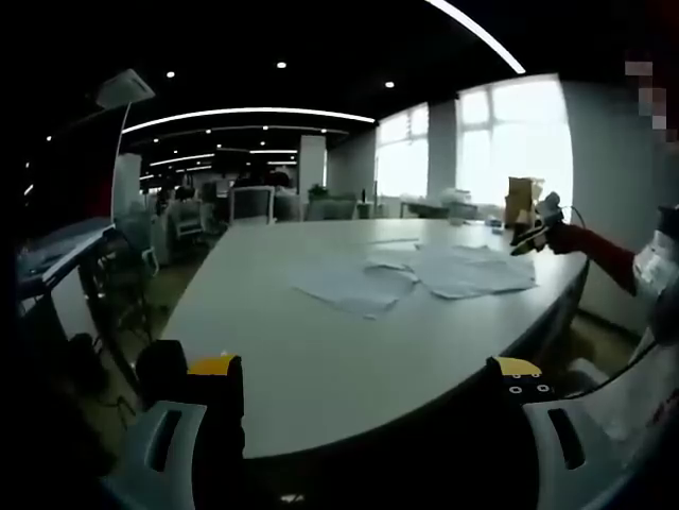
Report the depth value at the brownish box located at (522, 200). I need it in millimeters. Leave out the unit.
1406
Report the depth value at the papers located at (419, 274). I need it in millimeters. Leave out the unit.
474
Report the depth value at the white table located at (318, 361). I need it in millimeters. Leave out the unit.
213
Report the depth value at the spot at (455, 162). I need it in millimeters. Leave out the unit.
2858
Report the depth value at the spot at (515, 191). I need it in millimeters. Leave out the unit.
1434
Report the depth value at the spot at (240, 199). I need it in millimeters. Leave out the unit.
1748
